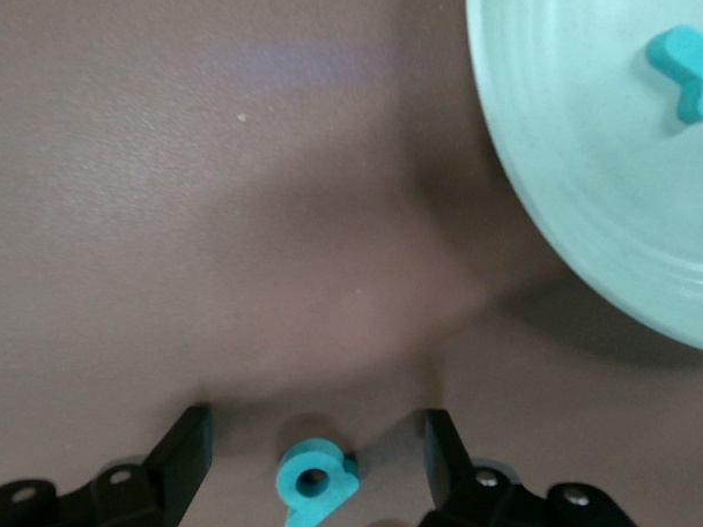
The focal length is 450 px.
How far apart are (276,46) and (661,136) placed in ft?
0.38

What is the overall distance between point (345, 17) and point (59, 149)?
0.09 meters

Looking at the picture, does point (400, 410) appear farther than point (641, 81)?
Yes

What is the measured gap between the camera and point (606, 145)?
12.8cm

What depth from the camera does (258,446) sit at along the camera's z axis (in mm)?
155

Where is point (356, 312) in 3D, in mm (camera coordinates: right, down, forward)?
(2, 16, 145)

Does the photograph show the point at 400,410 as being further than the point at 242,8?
Yes

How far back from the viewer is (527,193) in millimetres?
109

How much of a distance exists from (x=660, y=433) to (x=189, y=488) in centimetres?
15.8

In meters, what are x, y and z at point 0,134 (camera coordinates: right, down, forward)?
(-0.105, -0.039, 0.133)

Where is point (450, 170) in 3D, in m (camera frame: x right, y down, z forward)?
(0.030, -0.028, 0.135)

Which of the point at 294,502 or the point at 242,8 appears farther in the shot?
the point at 294,502

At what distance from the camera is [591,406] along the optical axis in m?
0.15

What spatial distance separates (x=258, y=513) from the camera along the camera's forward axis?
0.526 feet

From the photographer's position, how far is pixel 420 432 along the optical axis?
0.15m

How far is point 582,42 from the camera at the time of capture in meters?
0.12

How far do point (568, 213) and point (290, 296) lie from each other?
85 millimetres

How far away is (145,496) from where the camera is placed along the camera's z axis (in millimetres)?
103

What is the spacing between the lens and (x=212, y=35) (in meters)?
0.13

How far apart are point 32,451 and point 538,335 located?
177mm

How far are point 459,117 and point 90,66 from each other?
0.358 ft
